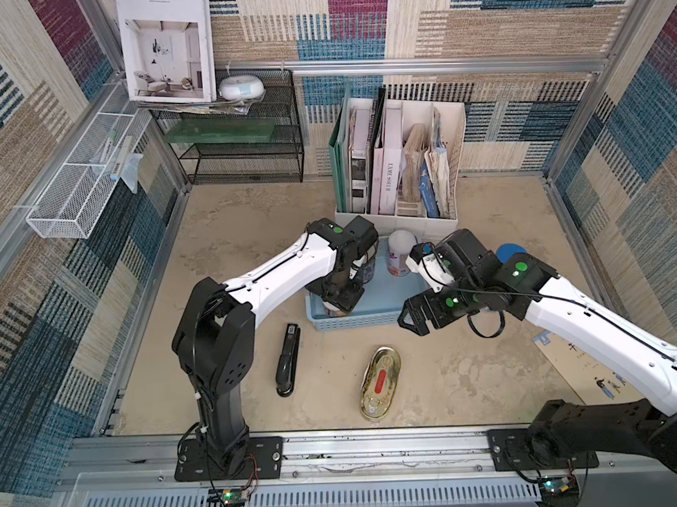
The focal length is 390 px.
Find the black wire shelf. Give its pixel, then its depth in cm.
(250, 131), 104.8 cm
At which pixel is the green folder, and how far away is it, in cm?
(339, 145), 86.7 cm
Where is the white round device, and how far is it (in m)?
(238, 88), 0.869 m
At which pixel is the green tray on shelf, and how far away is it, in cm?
(235, 131), 104.1 cm
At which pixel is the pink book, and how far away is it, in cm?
(387, 172), 97.7 cm
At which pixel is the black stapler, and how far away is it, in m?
(286, 371), 0.816 m
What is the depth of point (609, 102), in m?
0.991
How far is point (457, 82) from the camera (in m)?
1.028
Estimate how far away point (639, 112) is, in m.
0.885
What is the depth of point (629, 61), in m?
0.914
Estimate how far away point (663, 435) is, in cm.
43.0
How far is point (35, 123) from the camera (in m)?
0.696
